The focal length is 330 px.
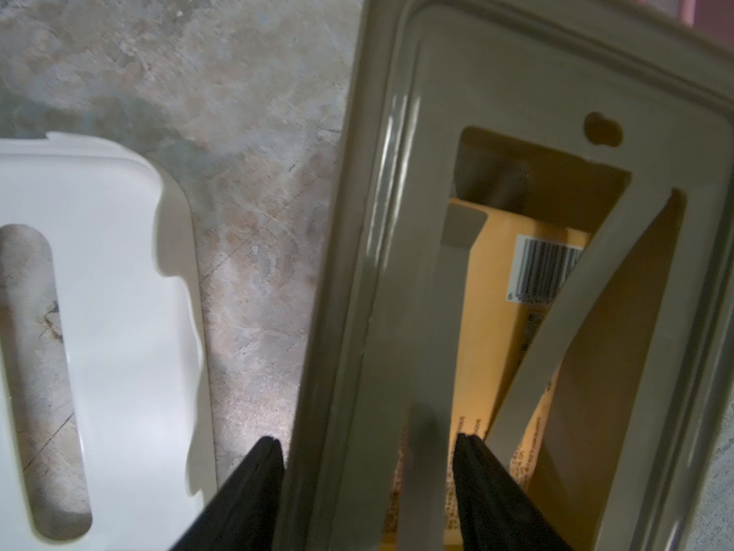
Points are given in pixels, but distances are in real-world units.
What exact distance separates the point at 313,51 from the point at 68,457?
0.201m

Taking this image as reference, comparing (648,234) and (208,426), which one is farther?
(208,426)

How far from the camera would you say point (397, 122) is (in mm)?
66

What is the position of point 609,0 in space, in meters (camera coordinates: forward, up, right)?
(0.077, 0.061, 0.057)

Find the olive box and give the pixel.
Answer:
(394, 141)

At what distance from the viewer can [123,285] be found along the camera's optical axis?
0.141 m

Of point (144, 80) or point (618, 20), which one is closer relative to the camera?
point (618, 20)

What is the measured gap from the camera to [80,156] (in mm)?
130

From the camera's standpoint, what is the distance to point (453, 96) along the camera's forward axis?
7.0 centimetres

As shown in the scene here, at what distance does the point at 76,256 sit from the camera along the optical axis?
0.440 ft

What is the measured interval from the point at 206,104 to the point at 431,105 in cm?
11.4

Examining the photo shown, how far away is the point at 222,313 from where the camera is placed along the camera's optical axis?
155mm

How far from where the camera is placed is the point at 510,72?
73 mm

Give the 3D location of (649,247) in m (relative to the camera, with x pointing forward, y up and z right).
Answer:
(0.094, 0.008, 0.079)

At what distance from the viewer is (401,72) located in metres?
0.067

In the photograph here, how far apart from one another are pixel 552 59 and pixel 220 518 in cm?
11.9
